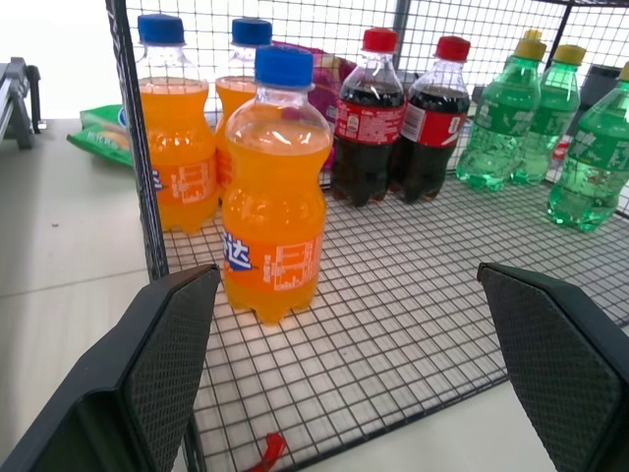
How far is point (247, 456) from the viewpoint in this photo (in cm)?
18.5

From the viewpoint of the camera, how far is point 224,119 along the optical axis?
300 millimetres

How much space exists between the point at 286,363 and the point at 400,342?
7.6 centimetres

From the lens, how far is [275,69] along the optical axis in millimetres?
183

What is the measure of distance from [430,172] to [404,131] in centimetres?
4.8

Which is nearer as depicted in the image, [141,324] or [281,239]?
[141,324]

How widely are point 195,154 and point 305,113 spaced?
0.387 feet

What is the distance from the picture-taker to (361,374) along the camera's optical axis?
23.1cm

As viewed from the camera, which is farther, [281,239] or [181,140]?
[181,140]

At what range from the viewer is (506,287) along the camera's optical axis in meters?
0.089

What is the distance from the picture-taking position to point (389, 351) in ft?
0.809

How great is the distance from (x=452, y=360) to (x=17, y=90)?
491mm

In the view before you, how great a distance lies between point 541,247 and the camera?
0.368 meters

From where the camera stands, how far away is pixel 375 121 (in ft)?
1.117

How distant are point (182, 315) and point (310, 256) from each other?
0.157 m

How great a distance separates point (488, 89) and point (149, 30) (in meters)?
0.336

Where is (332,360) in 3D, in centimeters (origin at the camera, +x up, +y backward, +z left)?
(-7.5, -23.8, -1.1)

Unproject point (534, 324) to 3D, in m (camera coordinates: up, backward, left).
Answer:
(-0.017, -0.078, -0.044)

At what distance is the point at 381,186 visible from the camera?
0.382 meters

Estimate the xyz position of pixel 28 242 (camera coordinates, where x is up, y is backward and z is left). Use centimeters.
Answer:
(-0.3, -29.7, 22.0)

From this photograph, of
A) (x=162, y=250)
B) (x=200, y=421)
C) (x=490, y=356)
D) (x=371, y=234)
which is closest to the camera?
(x=162, y=250)

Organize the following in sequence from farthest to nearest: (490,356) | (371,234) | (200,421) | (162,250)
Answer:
(371,234) > (490,356) > (200,421) > (162,250)

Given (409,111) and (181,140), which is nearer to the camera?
(181,140)
